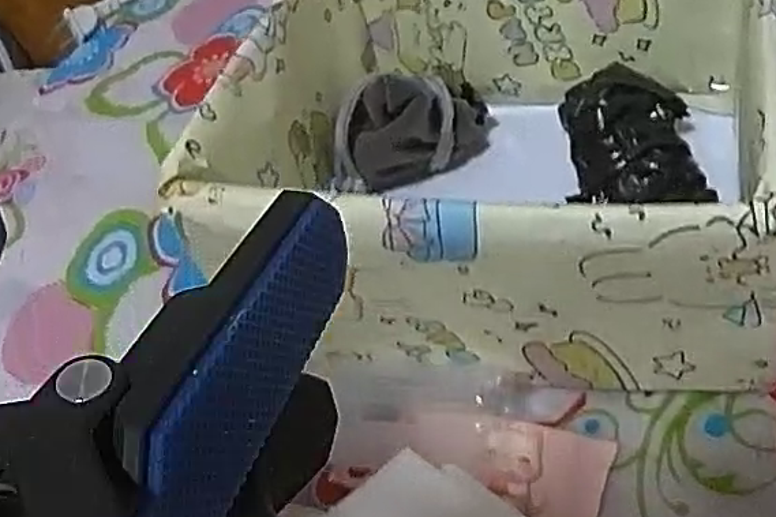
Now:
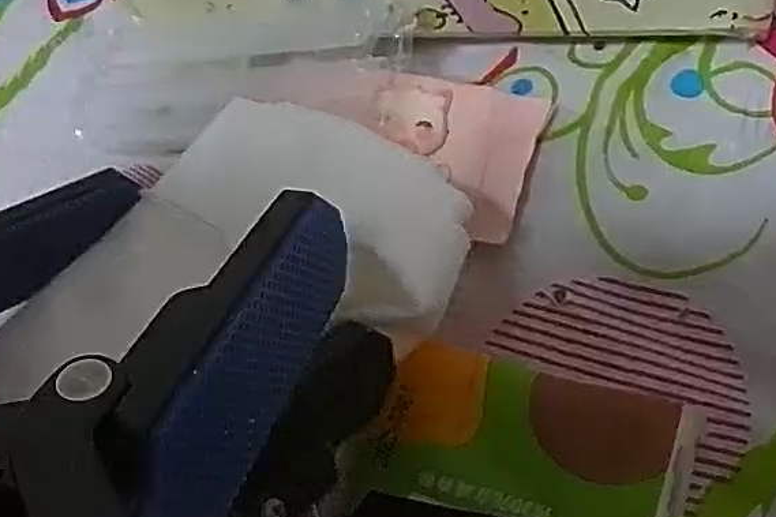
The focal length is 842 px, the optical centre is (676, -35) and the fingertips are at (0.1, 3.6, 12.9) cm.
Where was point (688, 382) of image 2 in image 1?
out of view
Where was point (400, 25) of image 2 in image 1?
[499, 381]
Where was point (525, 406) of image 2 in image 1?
out of view
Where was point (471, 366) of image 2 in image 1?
out of view
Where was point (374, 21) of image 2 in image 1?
[479, 380]
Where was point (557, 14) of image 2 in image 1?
[619, 379]
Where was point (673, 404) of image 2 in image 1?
out of view
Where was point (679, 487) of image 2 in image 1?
out of view
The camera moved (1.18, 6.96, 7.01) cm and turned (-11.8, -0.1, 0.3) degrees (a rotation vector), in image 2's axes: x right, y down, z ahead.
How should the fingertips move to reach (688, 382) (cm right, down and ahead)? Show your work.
Same point in image 1: out of view, so can't triangulate
Estimated depth ~ 14.9 cm
Right of the camera ~ 0.2 cm
Down from the camera ~ 8.1 cm
From the fingertips = (right, down, depth) - fingertips = (0.2, 8.1, 14.9) - (0.1, 3.6, 12.9) = (0.1, 4.5, 2.0) cm
Would closing now pinch that exact spot? no
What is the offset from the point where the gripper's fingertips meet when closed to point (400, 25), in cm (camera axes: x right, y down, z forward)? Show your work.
Same point in image 1: (499, 381)
Lens distortion: too large to triangulate
Estimated depth ~ 19.4 cm
Right of the camera ~ -6.6 cm
Down from the camera ~ 1.4 cm
From the fingertips = (right, down, depth) - fingertips = (-6.6, 1.4, 19.4) - (0.1, 3.6, 12.9) = (-6.7, -2.2, 6.5) cm
Would closing now pinch that exact spot? no
